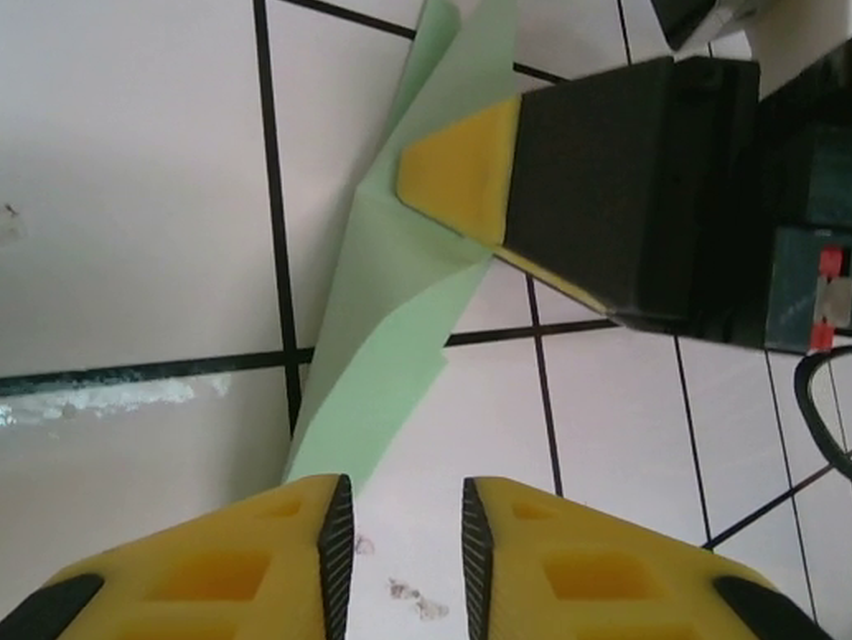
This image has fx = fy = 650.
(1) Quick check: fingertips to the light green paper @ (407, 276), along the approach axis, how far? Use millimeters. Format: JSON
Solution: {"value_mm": 97}
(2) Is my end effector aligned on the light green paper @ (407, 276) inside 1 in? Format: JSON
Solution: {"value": true}
